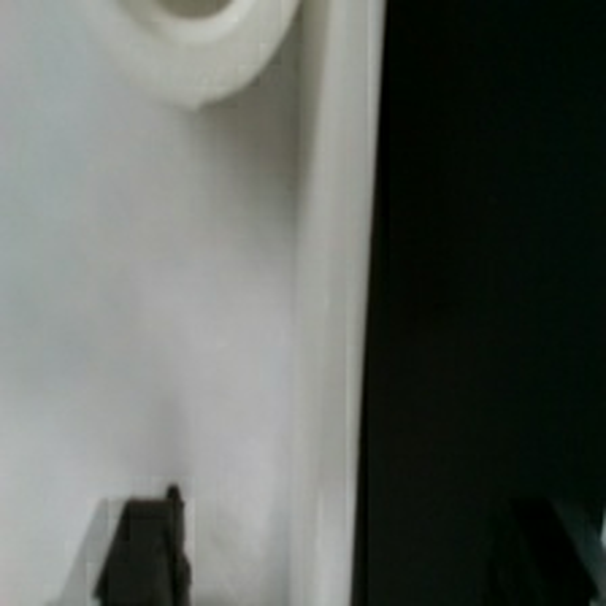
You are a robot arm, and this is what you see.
Estimate depth: point [523, 225]. Round it. Reply in plain English. The distance between the lens and point [523, 225] is 10cm.
Which one is closer up, the round socket at pixel [204, 41] or point [472, 499]? Reply in plain English. Of the round socket at pixel [204, 41] and point [472, 499], the shallower in depth is the round socket at pixel [204, 41].
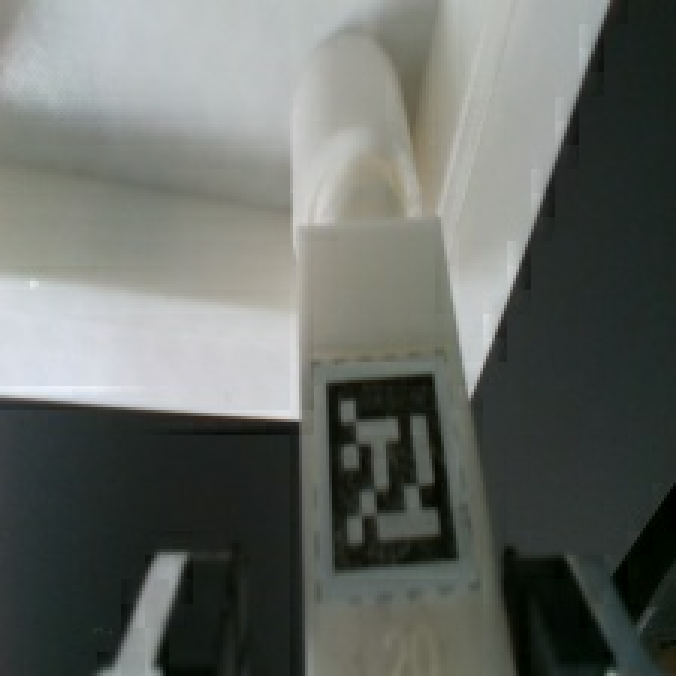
Estimate depth: the white tray at pixel [122, 212]. Round it. Reply in plain English. The distance between the lens and the white tray at pixel [122, 212] is 14cm.
Which one is closer up, the leg at pixel [387, 454] or point [86, 143]? Reply in plain English. Of the leg at pixel [387, 454] and point [86, 143], the shallower in depth is the leg at pixel [387, 454].
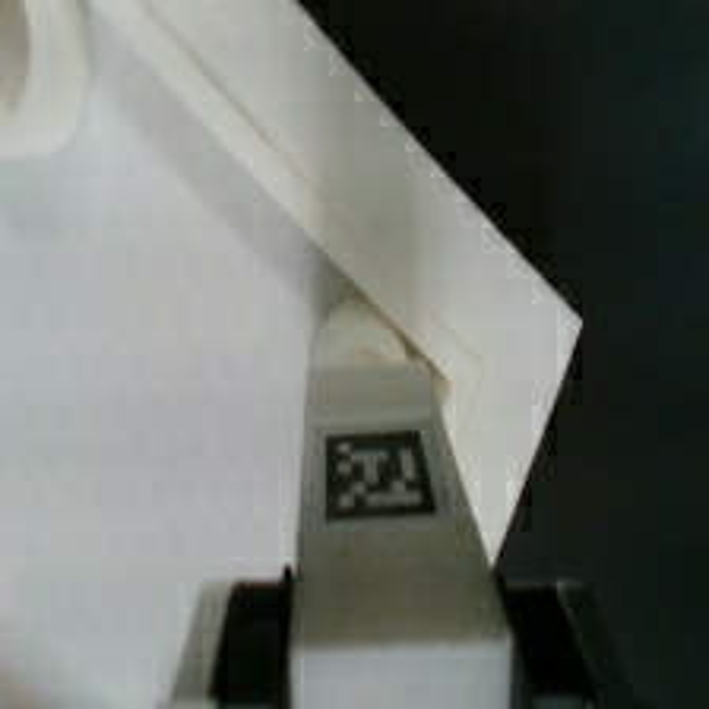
Estimate depth: the leg at pixel [359, 330]. Round it. Reply in plain English. The distance between the lens and the leg at pixel [359, 330] is 15cm.
Which one is closer up, the tray at pixel [159, 381] or point [394, 153]? Reply in plain English. Of the tray at pixel [159, 381] and point [394, 153], the shallower in depth is point [394, 153].
